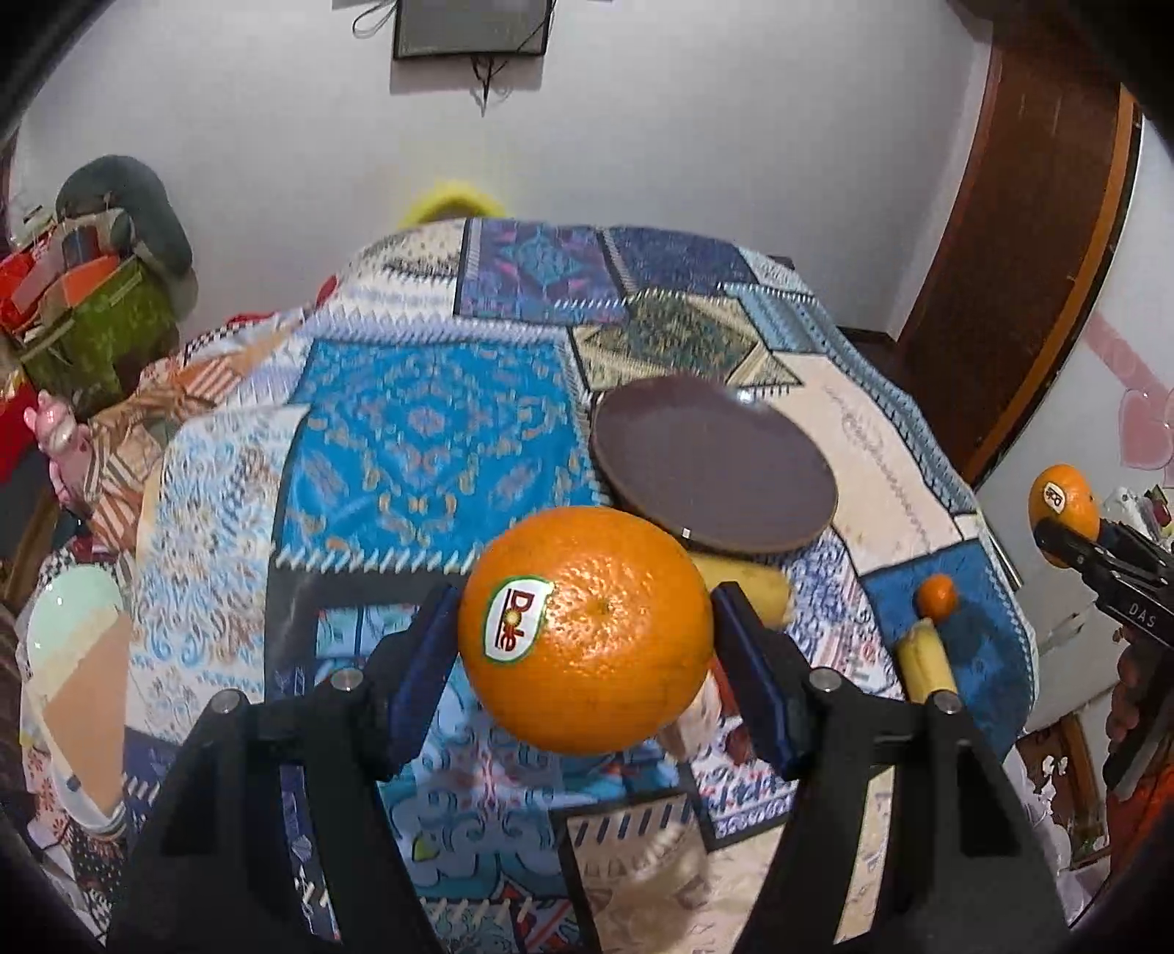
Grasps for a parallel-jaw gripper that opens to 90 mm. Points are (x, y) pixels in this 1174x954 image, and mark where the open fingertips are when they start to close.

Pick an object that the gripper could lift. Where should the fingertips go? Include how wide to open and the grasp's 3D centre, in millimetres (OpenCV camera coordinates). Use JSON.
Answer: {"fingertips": [[915, 570], [955, 629]], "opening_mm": 61, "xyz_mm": [269, 98, 262]}

